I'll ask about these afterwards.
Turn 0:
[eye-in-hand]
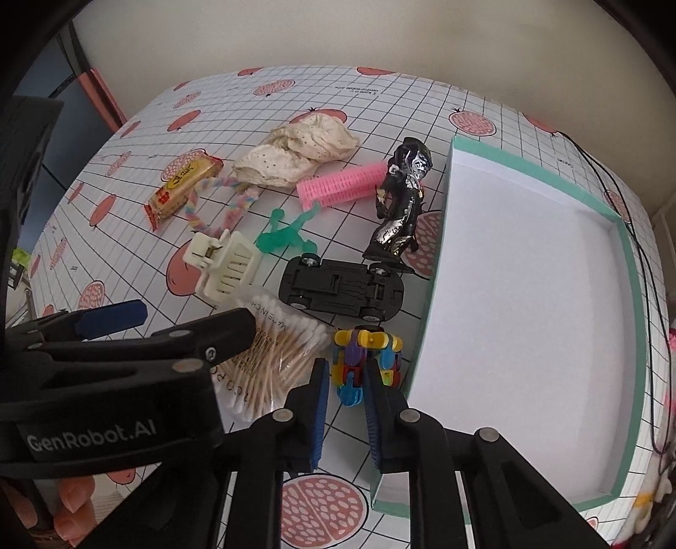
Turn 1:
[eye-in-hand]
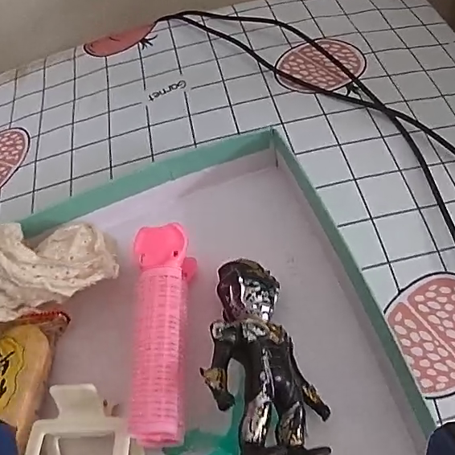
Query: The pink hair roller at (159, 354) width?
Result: Approximately 2.3 cm
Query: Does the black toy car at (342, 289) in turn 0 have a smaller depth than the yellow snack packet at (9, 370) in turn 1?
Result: Yes
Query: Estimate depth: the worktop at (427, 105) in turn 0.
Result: Approximately 26.9 cm
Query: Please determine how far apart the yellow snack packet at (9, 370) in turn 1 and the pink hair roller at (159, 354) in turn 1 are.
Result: Approximately 7.9 cm
